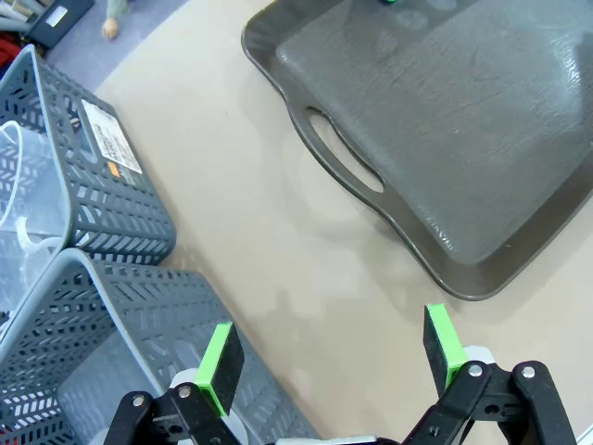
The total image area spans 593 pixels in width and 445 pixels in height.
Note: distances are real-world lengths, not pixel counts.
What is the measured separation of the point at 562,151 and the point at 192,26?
375 mm

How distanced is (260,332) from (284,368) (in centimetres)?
3.5

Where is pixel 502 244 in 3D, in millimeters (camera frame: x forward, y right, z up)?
(214, 148, -12)

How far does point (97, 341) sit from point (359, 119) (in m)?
0.314

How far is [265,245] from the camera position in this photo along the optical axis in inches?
10.30

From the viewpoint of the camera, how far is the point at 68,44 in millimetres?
1751

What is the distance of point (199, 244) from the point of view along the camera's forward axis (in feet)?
0.906

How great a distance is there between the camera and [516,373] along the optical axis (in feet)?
0.261

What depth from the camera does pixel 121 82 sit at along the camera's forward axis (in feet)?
1.060

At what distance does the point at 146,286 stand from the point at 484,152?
0.823 feet

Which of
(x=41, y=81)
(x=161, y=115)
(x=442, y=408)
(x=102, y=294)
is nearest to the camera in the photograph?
(x=442, y=408)

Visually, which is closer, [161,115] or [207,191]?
[207,191]

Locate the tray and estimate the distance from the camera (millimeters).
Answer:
(445, 120), 231 millimeters

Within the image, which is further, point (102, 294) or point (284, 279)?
point (284, 279)

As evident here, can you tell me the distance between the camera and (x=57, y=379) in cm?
28.4

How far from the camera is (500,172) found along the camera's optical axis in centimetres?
21.8

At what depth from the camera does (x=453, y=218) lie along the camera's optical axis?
225 mm

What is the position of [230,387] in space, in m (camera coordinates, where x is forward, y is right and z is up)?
(0.113, -0.025, -0.059)
